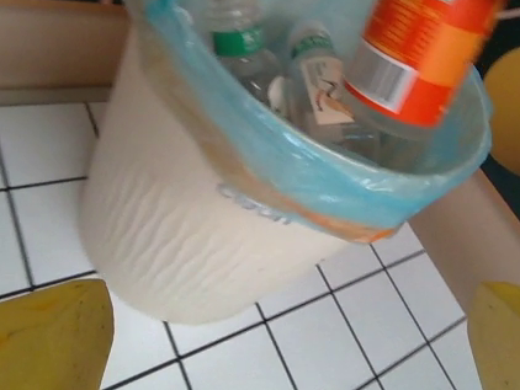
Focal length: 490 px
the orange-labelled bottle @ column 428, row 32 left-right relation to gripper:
right
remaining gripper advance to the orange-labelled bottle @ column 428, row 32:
15.2cm
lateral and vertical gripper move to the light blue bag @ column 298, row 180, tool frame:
0.6cm to the right, 6.7cm down
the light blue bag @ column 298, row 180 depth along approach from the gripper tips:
14.8cm
